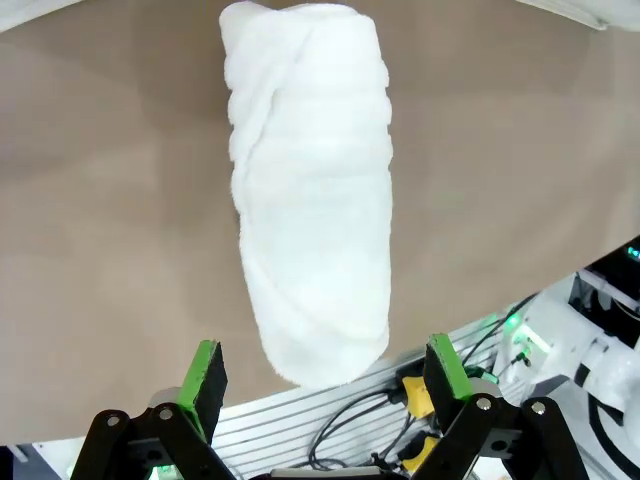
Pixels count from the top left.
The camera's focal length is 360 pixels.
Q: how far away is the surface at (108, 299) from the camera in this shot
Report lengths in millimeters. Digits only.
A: 207
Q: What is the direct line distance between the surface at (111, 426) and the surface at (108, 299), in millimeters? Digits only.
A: 151
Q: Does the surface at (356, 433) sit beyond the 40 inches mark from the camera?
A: no
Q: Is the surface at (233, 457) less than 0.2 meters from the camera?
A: no
